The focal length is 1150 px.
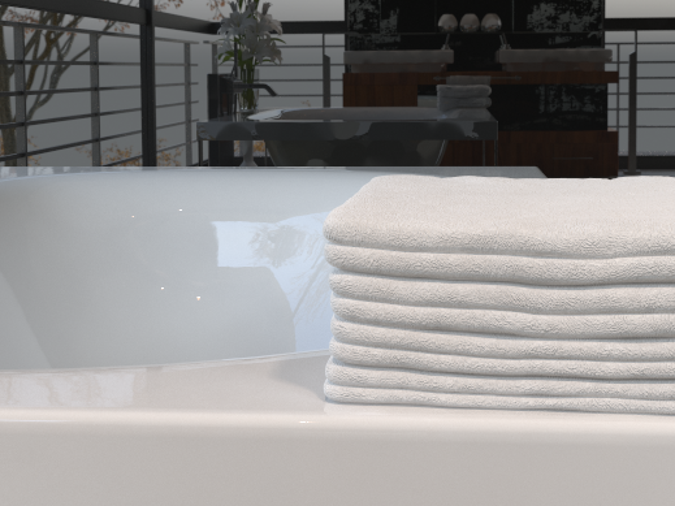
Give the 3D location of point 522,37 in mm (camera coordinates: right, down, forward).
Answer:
(610, -711, 3752)

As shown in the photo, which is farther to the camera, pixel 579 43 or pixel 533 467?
pixel 579 43

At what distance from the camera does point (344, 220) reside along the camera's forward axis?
777 millimetres

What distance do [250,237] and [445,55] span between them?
1497 millimetres

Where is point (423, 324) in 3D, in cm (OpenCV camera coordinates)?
(6, 5, 78)

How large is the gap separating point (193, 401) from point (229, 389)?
36 millimetres

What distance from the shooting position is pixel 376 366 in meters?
0.79

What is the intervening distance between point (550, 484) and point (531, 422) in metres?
0.04

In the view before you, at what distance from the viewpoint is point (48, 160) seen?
156 inches

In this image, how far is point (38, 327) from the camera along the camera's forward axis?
232cm

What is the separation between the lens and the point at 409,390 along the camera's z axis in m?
0.79

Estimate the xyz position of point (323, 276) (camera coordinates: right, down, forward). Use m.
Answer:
(-0.03, 0.05, 2.49)

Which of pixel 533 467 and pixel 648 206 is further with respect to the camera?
pixel 648 206

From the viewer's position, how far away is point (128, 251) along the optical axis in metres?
2.52

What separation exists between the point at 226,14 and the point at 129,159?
598mm

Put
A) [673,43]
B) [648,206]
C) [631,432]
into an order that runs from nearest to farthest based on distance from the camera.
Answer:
[631,432] → [648,206] → [673,43]

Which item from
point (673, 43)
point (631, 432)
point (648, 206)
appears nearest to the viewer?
point (631, 432)

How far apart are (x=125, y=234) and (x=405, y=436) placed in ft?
6.02

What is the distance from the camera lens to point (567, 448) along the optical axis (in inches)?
29.6

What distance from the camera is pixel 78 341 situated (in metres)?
2.38

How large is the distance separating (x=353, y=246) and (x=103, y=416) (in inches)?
7.9

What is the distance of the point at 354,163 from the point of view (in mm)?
3873

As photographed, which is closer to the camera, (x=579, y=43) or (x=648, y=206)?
(x=648, y=206)
